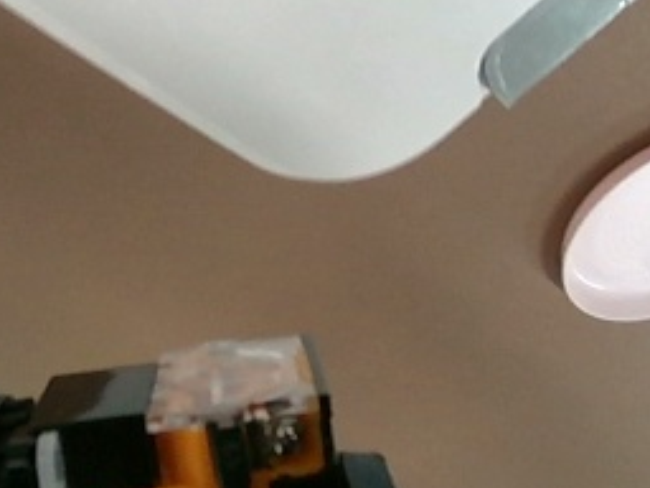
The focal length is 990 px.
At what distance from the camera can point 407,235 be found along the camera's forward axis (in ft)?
2.28

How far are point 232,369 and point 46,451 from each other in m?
0.03

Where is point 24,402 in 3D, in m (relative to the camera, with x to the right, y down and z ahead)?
(-0.046, 0.024, 0.149)

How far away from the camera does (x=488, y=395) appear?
870 millimetres

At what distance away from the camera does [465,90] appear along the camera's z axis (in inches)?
16.10

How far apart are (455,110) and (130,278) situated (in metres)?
0.30

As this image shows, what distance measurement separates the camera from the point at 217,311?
0.69 meters

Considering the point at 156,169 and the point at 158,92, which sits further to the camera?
the point at 156,169

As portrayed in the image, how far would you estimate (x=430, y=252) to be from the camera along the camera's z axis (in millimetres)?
715

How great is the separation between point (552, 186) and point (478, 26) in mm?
335

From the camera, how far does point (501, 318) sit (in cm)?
79.7

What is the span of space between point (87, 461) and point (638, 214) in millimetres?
661

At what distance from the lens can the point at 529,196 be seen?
705mm

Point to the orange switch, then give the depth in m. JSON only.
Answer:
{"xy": [184, 484], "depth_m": 0.137}

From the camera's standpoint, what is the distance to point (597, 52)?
2.062 ft

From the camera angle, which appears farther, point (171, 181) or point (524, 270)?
point (524, 270)

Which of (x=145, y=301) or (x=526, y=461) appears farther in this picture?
(x=526, y=461)

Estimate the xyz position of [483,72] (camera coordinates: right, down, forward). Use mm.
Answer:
(62, -69, 403)
